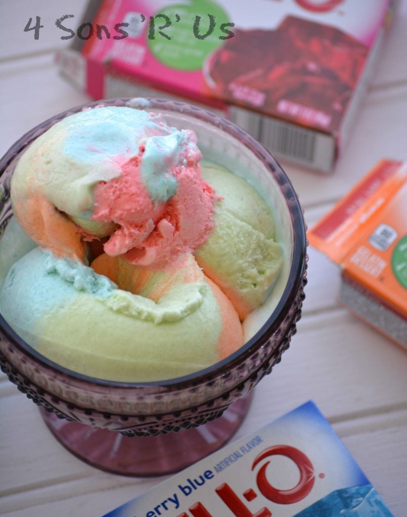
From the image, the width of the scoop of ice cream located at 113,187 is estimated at 55 millimeters.
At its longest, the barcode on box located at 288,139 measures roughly 42 millimeters.
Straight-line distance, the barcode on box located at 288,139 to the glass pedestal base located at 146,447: 126 millimeters.
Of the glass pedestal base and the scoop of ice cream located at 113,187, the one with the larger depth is the glass pedestal base.
